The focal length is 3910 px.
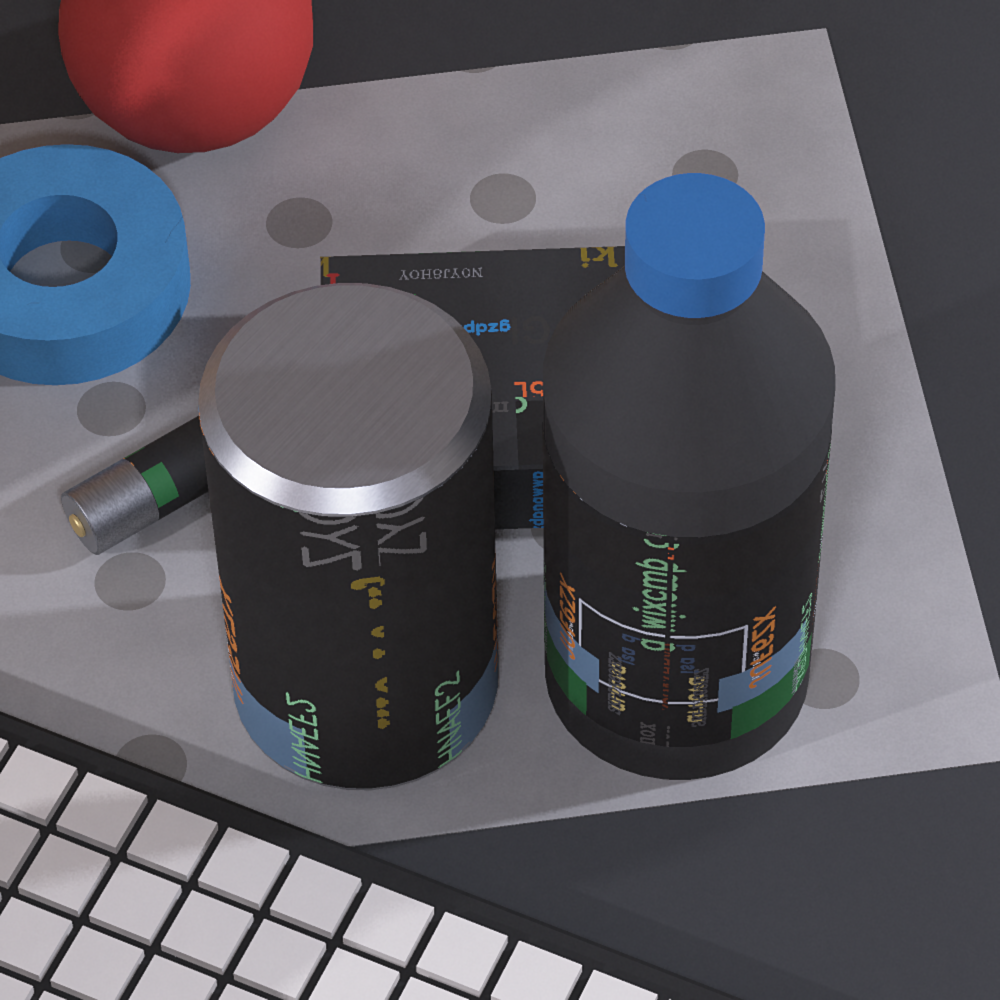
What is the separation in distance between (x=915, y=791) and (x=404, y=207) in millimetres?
228

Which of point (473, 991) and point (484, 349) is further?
point (484, 349)

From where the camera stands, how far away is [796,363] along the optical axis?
2.835ft

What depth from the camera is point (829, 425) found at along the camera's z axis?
880mm

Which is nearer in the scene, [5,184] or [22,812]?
[22,812]

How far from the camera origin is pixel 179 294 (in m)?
1.038

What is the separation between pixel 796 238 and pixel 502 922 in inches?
9.26

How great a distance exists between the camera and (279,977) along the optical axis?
906 mm

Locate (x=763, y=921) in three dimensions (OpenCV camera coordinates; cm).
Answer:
(6.3, 10.1, 93.3)

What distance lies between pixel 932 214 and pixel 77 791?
29.3 cm

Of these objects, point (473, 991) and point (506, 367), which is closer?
point (473, 991)

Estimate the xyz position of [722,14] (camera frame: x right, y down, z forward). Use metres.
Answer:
(0.063, -0.138, 1.109)

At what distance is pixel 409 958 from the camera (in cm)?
91.1

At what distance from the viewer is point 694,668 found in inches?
36.10

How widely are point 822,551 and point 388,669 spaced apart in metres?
0.141

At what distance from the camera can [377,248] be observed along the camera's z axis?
1.059 m

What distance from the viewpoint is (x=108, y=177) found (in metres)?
1.050
